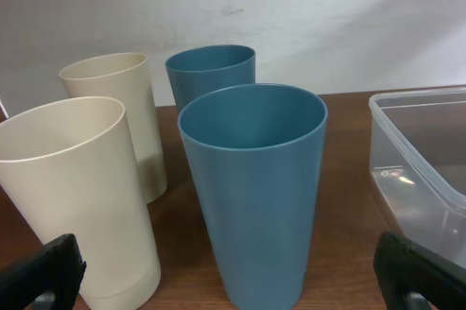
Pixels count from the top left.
Please find the distance between the container seen at (x=437, y=125) and the gripper's fingertips. Answer in a sentence.
The container seen at (x=437, y=125) is 14.0 inches away.
Please find the distance between the tall blue plastic cup seen at (x=252, y=125) and the gripper's fingertips. Answer in a sentence.
The tall blue plastic cup seen at (x=252, y=125) is 6.0 inches away.
